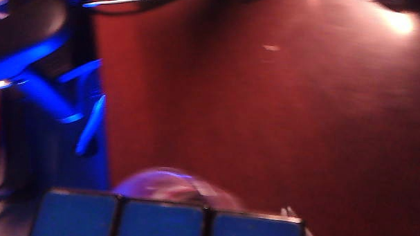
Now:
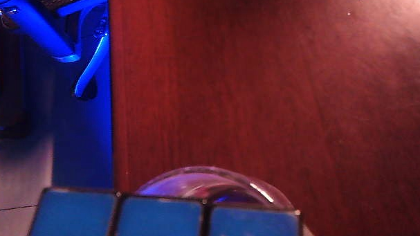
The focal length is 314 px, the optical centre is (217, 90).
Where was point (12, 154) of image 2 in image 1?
[20, 219]
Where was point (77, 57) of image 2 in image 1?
[78, 116]
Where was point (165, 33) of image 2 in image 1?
[139, 89]
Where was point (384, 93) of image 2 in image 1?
[293, 116]
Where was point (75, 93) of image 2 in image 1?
[78, 152]
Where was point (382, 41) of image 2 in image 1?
[289, 79]
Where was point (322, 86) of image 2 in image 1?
[252, 116]
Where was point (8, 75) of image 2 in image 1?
[15, 141]
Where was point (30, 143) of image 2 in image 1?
[36, 206]
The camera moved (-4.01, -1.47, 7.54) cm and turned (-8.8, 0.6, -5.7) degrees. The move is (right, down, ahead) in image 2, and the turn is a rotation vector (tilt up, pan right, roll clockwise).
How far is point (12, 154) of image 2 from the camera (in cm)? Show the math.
In image 1: (20, 219)
Lens distortion: small
Without the rotation = (20, 219) rotated by (8.8, -0.6, 5.7) degrees = (15, 147)
Parallax in y = 147 − 154 = -7 px, too small to triangulate
Estimated depth ≈ 121.5 cm
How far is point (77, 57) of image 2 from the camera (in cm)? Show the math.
In image 1: (78, 116)
Lens distortion: small
Without the rotation = (78, 116) rotated by (8.8, -0.6, 5.7) degrees = (74, 54)
Parallax in x = 74 − 77 = -3 px, too small to triangulate
Estimated depth ≈ 73.4 cm
